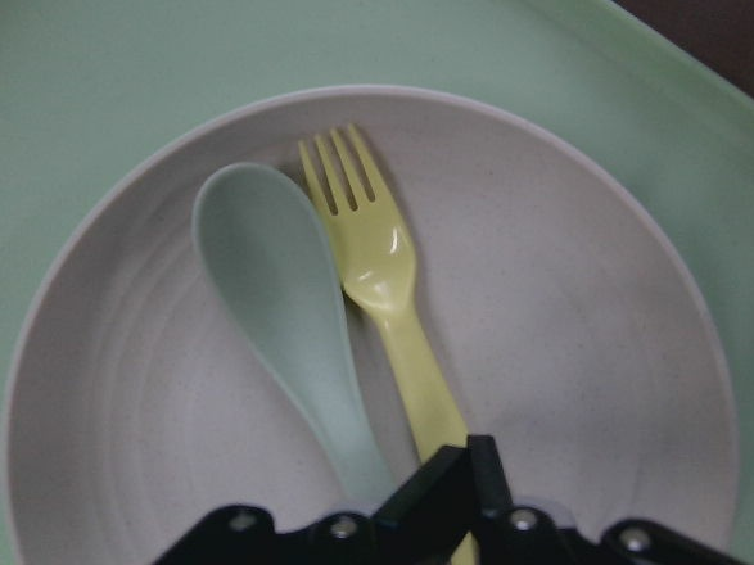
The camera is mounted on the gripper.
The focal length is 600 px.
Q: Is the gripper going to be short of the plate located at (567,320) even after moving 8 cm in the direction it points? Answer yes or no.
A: No.
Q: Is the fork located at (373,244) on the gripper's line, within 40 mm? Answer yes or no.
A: No.
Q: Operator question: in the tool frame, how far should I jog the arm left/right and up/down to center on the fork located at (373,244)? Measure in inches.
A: Move 1.0 in to the left and 2.3 in up.
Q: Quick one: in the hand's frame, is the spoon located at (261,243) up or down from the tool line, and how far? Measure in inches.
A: The gripper should go 2.3 in up.
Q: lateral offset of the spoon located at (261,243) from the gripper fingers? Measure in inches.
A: Maybe 2.4 in to the left.
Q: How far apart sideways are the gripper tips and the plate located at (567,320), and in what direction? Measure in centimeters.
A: It's 3.6 cm to the right.
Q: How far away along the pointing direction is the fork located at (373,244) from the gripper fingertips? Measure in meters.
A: That'd be 0.031 m.
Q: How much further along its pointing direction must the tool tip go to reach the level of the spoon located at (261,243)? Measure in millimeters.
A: About 35 mm, forward only.
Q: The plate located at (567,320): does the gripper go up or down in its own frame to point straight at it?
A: Go up.
